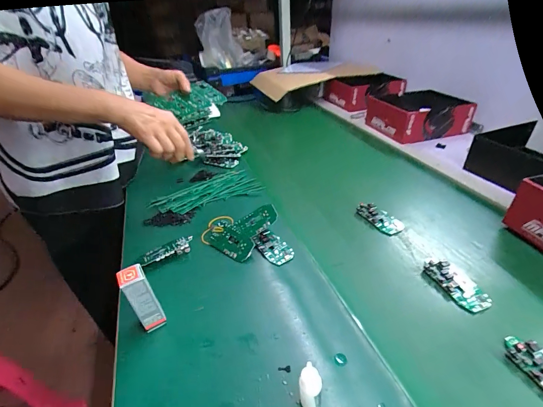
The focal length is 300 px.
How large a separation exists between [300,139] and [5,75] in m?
0.80

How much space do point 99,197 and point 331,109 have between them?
2.522ft

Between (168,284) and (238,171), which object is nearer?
(168,284)

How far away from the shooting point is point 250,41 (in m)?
1.77

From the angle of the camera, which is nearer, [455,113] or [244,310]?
[244,310]

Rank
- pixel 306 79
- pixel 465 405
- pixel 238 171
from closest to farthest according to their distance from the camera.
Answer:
1. pixel 465 405
2. pixel 238 171
3. pixel 306 79

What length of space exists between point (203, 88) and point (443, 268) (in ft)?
2.14

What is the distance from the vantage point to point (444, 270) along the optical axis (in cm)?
45.7

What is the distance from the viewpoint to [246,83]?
4.744ft

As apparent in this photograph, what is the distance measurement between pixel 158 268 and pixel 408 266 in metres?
0.41

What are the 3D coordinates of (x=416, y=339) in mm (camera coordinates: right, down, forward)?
(192, 181, 401)

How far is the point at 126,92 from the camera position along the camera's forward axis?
2.311 feet

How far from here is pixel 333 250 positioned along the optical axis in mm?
590

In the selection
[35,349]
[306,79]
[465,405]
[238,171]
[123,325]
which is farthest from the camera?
[35,349]

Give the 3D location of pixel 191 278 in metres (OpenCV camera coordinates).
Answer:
(-0.128, 0.120, 0.483)

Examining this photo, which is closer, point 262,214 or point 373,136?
point 262,214

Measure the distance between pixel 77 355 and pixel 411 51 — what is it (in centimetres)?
199.7

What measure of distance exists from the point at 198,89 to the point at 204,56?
0.95 m

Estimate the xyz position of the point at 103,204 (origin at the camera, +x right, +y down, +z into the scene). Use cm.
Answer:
(-36.6, 0.3, 65.6)

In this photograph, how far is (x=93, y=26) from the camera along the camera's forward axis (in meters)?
0.60

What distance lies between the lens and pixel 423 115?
804 millimetres

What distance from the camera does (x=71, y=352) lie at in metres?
1.39

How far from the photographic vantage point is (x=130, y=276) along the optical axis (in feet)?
1.19
